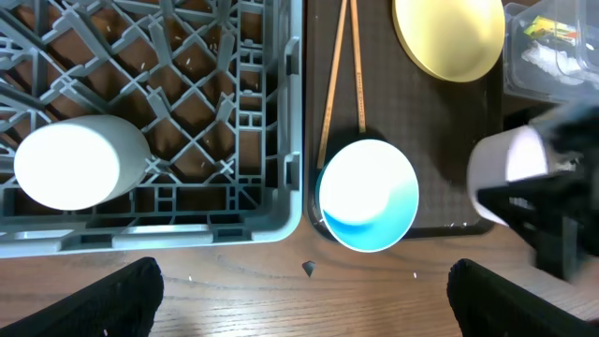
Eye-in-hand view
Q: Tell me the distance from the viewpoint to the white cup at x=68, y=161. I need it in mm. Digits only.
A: 190
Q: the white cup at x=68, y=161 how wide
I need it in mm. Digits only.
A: 57
